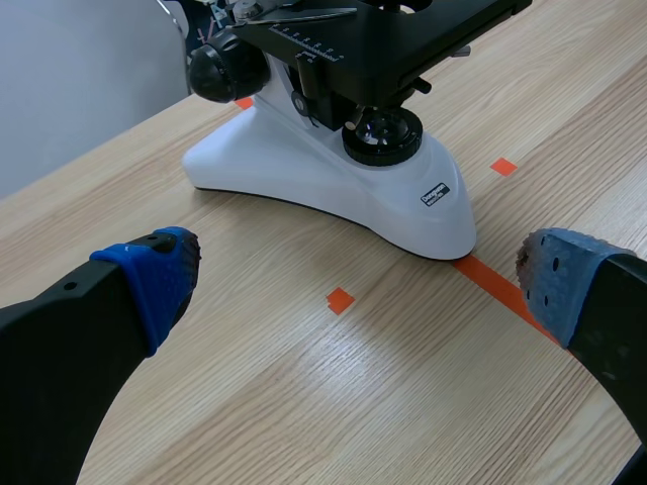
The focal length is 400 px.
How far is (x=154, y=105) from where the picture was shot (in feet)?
4.443

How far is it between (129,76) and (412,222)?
1.319 m

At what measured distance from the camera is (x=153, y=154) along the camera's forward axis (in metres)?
0.482

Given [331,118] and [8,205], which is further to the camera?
[8,205]

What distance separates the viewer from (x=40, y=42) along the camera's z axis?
3.485 ft

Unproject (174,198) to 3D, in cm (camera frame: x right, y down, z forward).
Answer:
(-16.5, -5.5, 42.9)

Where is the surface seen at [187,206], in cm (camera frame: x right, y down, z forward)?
(-14.7, -4.6, 41.9)

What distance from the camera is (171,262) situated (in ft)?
0.331

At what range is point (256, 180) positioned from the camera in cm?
37.3

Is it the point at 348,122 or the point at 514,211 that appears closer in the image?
the point at 348,122

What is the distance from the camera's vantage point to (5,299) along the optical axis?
1.245 feet

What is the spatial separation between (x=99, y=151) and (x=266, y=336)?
362mm

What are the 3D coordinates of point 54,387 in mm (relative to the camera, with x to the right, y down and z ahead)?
(-47, 24, 68)

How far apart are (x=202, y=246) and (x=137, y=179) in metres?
0.147

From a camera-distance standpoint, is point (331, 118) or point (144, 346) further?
point (331, 118)

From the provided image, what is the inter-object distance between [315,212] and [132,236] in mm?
190

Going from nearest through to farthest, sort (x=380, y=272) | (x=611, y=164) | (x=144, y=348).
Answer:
(x=144, y=348) < (x=380, y=272) < (x=611, y=164)

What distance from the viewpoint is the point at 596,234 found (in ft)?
1.080

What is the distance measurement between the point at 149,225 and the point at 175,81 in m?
1.187

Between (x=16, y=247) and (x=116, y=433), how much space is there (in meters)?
0.261

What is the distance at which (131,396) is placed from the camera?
30.3 cm

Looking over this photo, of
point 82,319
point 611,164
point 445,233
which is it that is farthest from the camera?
point 611,164

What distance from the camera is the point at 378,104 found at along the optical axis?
0.662 feet
